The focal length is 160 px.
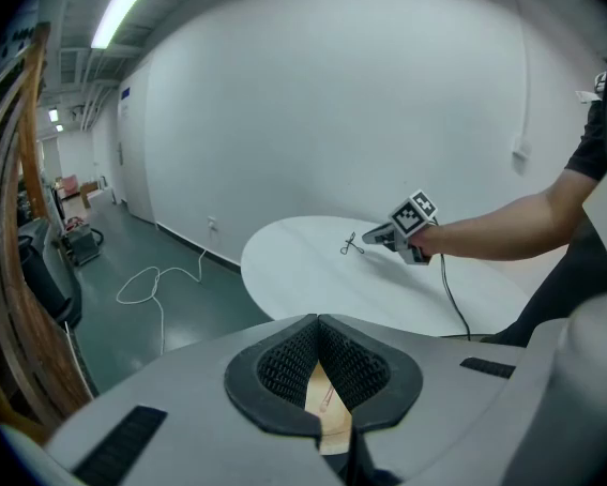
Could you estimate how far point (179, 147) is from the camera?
3.544 feet

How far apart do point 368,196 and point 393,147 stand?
0.252m

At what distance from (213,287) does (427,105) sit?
5.797 ft

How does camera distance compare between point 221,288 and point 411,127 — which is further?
point 221,288

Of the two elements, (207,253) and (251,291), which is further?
(207,253)

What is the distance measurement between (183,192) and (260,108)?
1074mm

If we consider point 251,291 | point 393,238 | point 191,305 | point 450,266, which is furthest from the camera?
point 191,305

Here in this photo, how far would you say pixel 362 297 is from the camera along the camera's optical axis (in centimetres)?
34.4

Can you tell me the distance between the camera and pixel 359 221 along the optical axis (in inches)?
28.93

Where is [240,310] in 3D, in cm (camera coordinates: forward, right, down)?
(110.9, -46.3, 49.9)

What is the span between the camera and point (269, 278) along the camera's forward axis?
35.8cm

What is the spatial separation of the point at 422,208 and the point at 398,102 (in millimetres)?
583

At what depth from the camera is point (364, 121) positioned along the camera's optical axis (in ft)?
1.889

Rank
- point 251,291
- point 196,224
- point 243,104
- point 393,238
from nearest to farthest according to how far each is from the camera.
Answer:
point 251,291, point 393,238, point 243,104, point 196,224

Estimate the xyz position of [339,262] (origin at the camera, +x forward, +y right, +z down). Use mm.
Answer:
(442, 101, 56)

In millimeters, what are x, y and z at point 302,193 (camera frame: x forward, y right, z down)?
(845, -7, -268)

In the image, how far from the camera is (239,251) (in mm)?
1272

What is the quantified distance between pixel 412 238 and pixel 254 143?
3.039 ft

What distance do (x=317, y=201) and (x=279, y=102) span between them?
57.1 centimetres

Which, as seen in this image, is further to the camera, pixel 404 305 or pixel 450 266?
pixel 450 266

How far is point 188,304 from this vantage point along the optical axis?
3.465ft

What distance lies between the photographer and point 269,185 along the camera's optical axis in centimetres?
90.8

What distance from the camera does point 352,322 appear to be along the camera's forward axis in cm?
8.9
